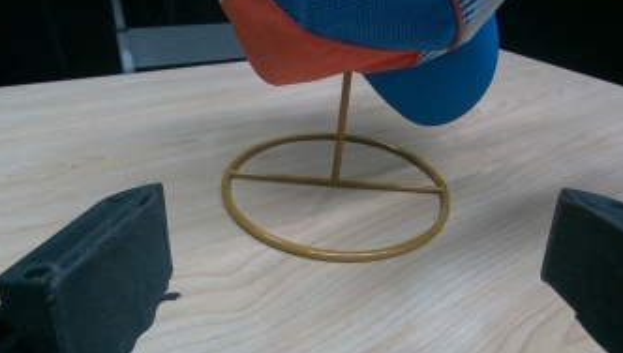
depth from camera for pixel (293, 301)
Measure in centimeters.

around 20.2 cm

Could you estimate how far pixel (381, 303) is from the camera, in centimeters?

around 20.2 cm

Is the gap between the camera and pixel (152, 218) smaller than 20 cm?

yes

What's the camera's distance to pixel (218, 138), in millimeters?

around 352 mm

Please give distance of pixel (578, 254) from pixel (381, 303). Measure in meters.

around 0.132 m

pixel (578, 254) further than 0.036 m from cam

yes

